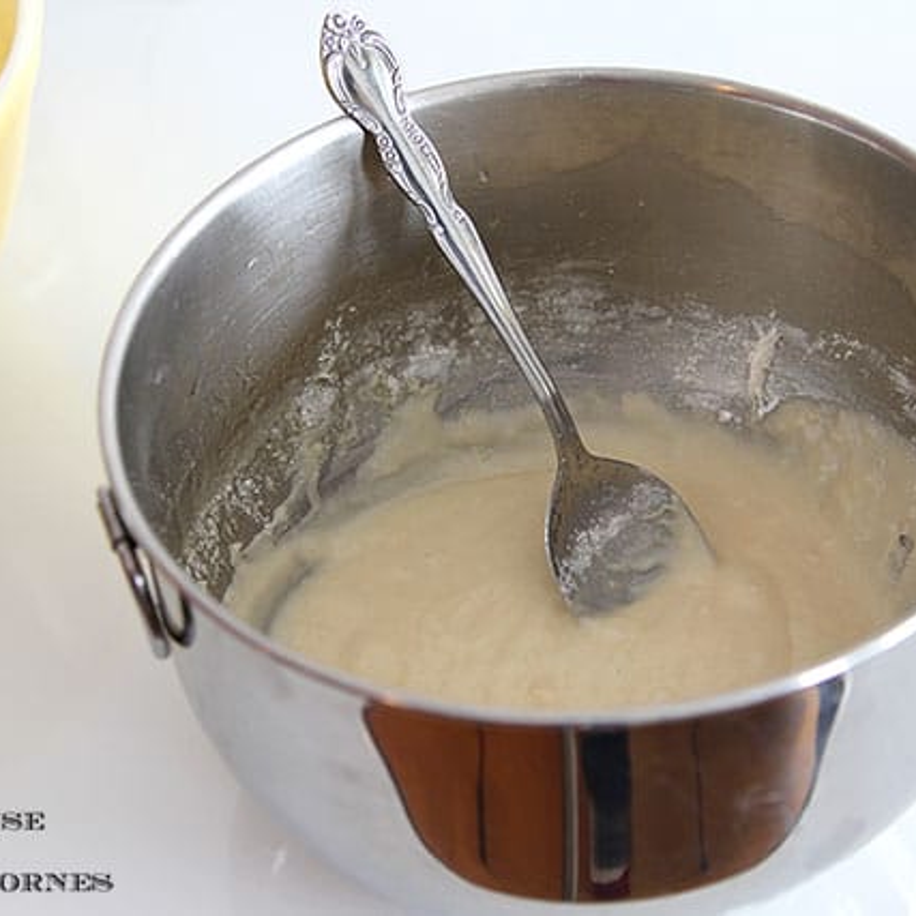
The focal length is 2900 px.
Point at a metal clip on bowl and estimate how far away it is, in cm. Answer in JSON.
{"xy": [144, 582], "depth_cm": 59.3}
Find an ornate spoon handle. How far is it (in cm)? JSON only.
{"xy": [432, 194], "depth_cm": 68.2}
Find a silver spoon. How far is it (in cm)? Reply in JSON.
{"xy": [586, 485], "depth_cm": 71.7}
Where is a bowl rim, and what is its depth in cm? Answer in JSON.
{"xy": [627, 711], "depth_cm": 53.7}
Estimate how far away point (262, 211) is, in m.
0.674
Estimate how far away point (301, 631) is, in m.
0.698
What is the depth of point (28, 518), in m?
0.715
